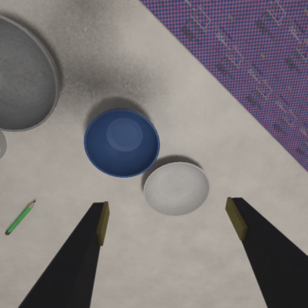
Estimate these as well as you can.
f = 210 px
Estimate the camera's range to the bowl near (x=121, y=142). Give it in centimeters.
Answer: 34.7 centimeters
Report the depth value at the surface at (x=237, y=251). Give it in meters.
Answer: 0.488 meters
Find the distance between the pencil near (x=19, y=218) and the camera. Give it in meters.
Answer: 0.405 meters
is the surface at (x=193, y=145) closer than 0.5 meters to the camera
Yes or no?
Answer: yes
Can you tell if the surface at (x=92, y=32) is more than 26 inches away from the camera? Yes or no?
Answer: no
